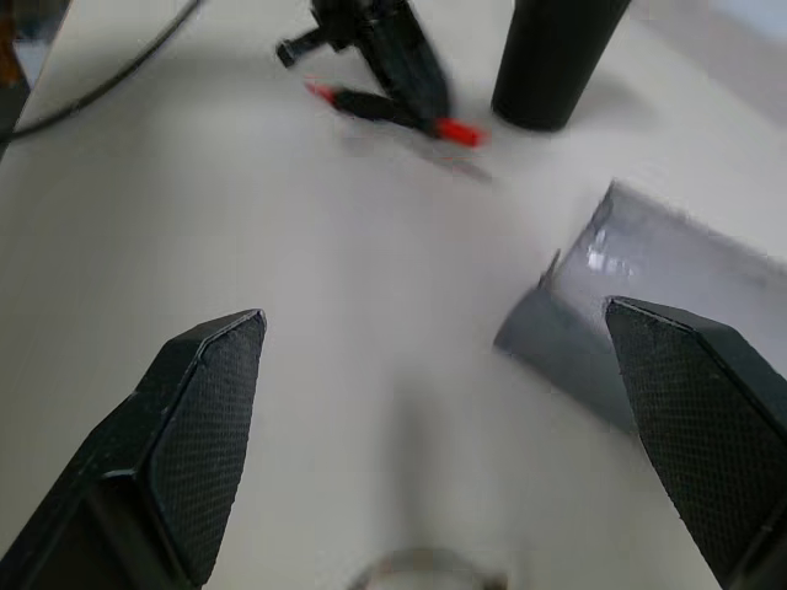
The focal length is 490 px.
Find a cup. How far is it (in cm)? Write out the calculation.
Position in the image: (553, 55)
Edges: (504, 46), (594, 68)
Size in the image = sqrt((594 - 504)^2 + (68 - 46)^2) = 93 px
Real size ≈ 6.2 cm
Distance = focal length * real size / size in the image = 490 * 6.2 / 93 = 32.7 cm
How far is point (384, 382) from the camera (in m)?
0.199
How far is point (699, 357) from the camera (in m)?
0.072
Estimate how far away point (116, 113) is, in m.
0.295
